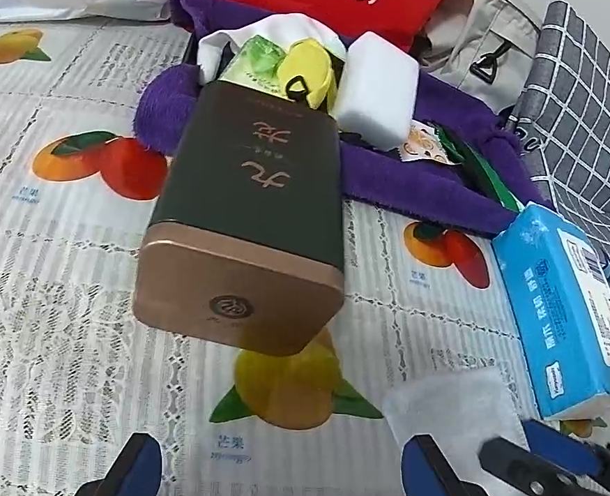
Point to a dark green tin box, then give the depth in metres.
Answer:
(248,222), 0.161 metres

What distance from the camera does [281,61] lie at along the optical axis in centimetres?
29.4

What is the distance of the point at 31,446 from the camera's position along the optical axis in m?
0.130

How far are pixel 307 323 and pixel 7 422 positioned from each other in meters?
0.135

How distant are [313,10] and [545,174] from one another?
0.964 ft

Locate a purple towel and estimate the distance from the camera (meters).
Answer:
[399,173], 0.285 meters

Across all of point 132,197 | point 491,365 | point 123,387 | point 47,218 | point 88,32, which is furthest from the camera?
point 88,32

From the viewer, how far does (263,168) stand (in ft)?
0.601

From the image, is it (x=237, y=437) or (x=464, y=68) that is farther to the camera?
(x=464, y=68)

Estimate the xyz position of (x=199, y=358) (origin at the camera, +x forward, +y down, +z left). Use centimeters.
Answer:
(18.5, 4.9, 4.8)

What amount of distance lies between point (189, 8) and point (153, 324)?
274 millimetres

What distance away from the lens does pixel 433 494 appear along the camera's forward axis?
8.3 centimetres

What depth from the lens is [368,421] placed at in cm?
19.9

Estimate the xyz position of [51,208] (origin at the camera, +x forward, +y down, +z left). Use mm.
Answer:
(201, -26, 134)

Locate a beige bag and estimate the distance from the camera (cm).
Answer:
(492, 34), 44.0 cm

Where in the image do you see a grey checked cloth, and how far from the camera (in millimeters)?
(582, 111), 432 millimeters

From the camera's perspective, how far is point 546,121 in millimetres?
426

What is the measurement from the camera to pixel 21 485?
0.390ft

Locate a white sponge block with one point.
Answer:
(375, 86)

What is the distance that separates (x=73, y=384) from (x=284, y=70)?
23.8 centimetres

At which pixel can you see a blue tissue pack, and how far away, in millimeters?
(566, 300), 255 millimeters

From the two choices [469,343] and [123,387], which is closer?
[123,387]

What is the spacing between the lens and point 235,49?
31.4cm
